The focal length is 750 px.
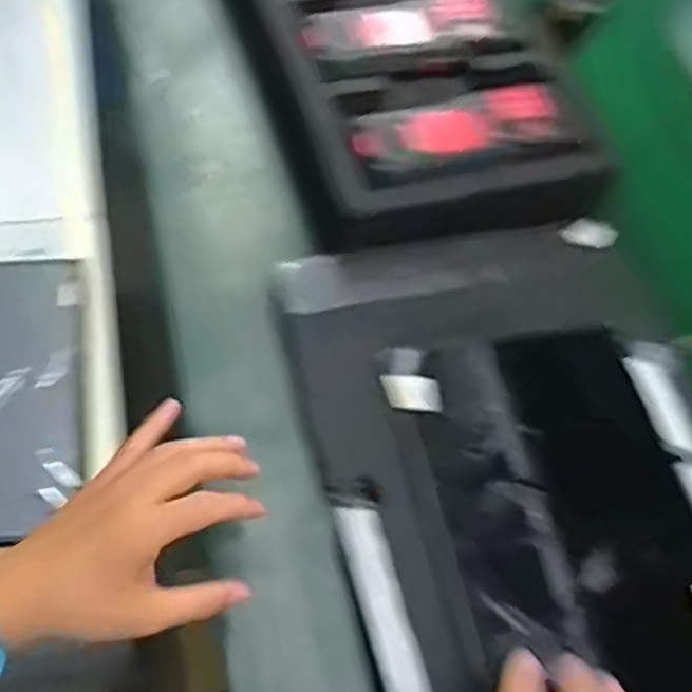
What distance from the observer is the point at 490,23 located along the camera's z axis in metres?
0.71

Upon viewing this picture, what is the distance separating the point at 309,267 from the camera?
0.60m

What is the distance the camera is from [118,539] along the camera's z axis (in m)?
0.39

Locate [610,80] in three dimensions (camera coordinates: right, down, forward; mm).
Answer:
(231, -234, 804)

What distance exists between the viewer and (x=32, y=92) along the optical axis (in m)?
0.92

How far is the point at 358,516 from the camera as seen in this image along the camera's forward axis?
492mm

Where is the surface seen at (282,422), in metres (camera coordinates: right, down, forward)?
(-0.047, 0.056, 0.542)

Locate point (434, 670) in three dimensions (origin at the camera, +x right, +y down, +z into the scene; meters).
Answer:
(0.052, 0.194, 0.445)

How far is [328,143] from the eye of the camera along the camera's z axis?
615mm

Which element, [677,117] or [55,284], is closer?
[55,284]

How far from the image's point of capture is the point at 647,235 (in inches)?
32.47

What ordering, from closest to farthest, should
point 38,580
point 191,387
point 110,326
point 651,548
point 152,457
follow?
point 38,580 → point 152,457 → point 191,387 → point 110,326 → point 651,548

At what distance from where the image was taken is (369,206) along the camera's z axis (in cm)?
58.5

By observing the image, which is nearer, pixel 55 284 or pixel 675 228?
pixel 55 284

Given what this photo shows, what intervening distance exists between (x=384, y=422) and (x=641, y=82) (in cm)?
46.4

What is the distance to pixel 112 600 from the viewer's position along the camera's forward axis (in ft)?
1.26

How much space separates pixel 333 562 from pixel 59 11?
0.77 meters

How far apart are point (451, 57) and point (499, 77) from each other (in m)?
0.04

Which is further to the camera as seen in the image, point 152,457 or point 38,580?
point 152,457

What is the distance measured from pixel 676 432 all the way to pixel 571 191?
196 mm

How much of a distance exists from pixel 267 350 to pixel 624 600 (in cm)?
43.4

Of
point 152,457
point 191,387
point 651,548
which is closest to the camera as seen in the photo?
point 152,457

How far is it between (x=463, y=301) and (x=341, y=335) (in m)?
0.10
